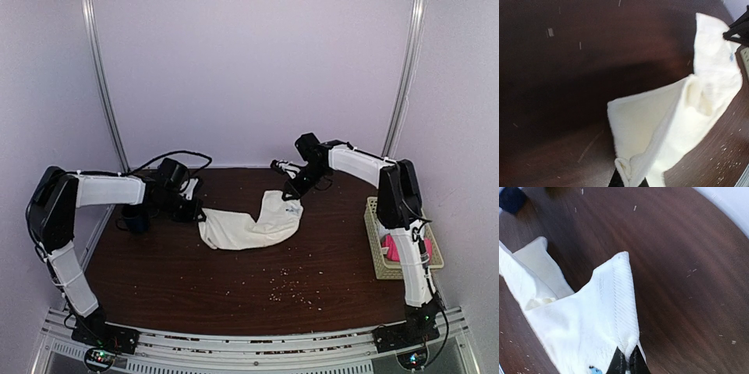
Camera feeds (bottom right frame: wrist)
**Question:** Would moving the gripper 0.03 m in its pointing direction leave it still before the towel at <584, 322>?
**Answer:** yep

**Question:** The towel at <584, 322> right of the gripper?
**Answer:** nope

